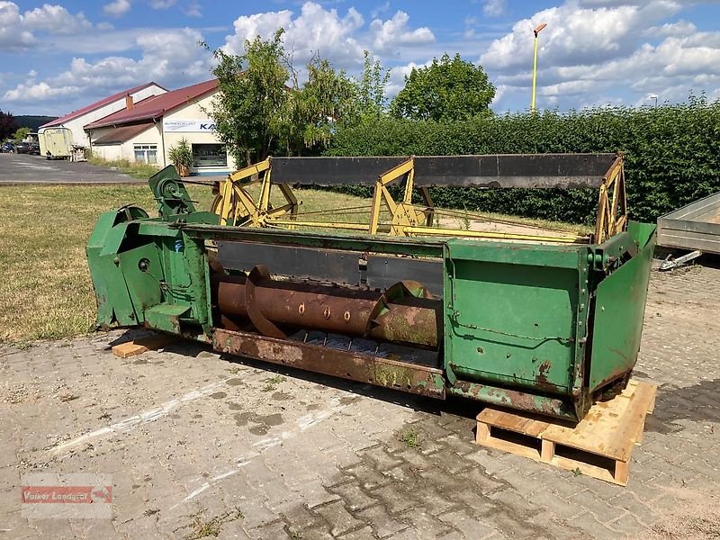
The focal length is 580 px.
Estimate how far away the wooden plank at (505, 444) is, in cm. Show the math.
Opposite edges: (475, 432), (539, 451)
Real size ≈ 38.9 cm
Size in the image = √((539 - 475)² + (451 - 432)²) = 67 px
Distance from the camera = focal length × real size / size in the image = 580 × 38.9 / 67 = 336.7 cm
